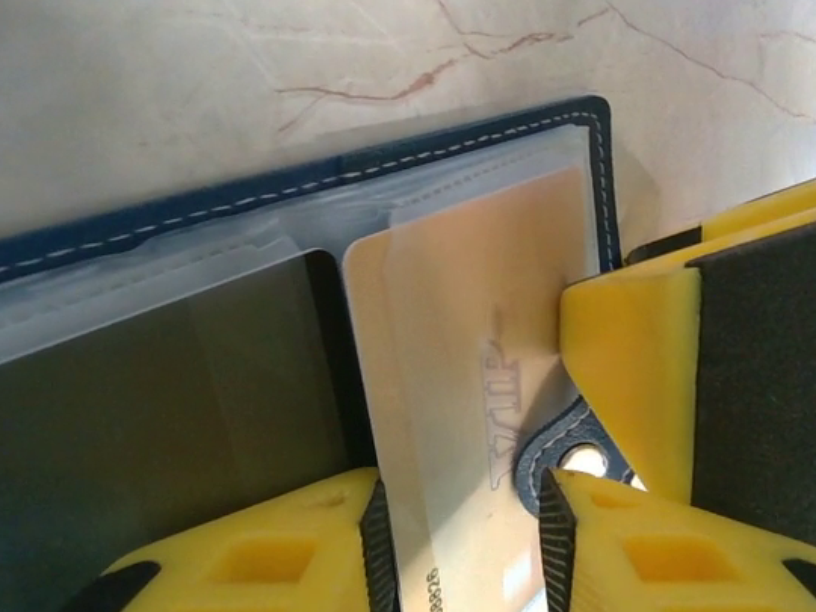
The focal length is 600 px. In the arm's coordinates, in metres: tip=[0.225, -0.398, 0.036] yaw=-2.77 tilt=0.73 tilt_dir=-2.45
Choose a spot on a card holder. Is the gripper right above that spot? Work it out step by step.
Card holder: at (177, 386)
Going straight down, the gripper lands at: (455, 489)
Offset right in the picture: about -0.036 m
Offset up in the picture: about 0.025 m
Picture right, in the arm's axes = (cos(yaw), sin(yaw)) = (cos(-2.77), sin(-2.77)) = (-0.932, -0.363)
Picture up, in the arm's axes = (-sin(yaw), cos(yaw)) = (0.363, -0.932)
Move = offset right * picture right + offset up * picture up = -0.036 * (-0.932, -0.363) + 0.025 * (0.363, -0.932) = (0.043, -0.010) m
Goal = tip + move = (0.225, -0.398) + (0.043, -0.010) = (0.268, -0.408) m
Distance to move = sqrt(0.043^2 + (-0.010)^2) = 0.044 m
Lined up (within 0.02 m)? 0.044 >= 0.02, so no
